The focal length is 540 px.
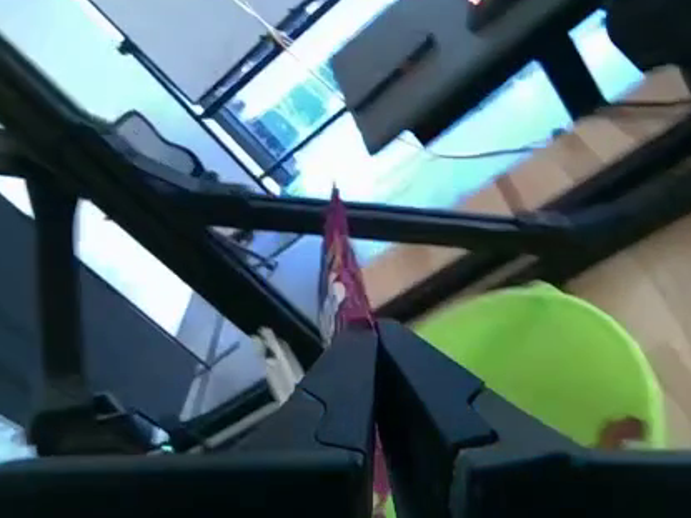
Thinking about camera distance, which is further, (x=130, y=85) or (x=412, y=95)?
(x=130, y=85)

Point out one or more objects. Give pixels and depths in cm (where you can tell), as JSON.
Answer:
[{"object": "thin purple-magenta packet", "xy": [340, 288]}, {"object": "green bucket", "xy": [570, 363], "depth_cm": 26.5}]

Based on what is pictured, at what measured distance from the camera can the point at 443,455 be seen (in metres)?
0.062

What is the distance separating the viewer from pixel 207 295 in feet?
1.306

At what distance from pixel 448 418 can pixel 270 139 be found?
320.0 centimetres

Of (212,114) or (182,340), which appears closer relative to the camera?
(182,340)

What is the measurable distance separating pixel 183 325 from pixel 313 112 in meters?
1.406

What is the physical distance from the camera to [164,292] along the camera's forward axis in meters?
2.923

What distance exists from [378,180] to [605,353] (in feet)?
8.307

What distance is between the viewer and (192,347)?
286.8cm

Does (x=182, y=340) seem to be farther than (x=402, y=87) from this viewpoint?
Yes

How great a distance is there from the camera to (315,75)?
300.0 cm

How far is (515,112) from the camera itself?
7.256ft

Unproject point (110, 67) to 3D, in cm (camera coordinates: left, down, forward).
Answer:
(128.1, -104.5, 287.3)

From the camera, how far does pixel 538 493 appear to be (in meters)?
0.041

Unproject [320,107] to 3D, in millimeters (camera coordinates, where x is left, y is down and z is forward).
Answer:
(146, -874, 3090)

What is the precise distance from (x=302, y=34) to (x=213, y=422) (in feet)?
8.854

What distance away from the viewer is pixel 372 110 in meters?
0.748
